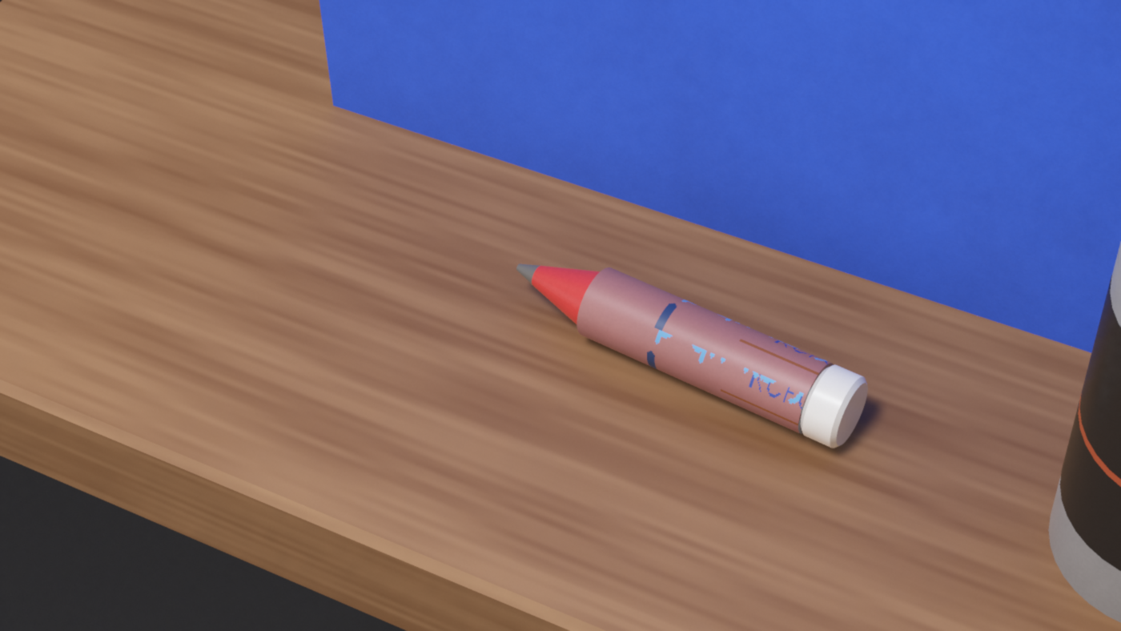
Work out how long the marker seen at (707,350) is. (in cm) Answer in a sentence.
Based on the photo, the length of the marker seen at (707,350) is estimated at 8.6 cm.

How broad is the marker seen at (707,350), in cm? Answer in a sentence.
A grasp on the marker seen at (707,350) requires a jaw opening of about 1.6 cm.

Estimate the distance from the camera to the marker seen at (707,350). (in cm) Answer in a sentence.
From where the picture was taken, the marker seen at (707,350) is about 42.7 cm away.

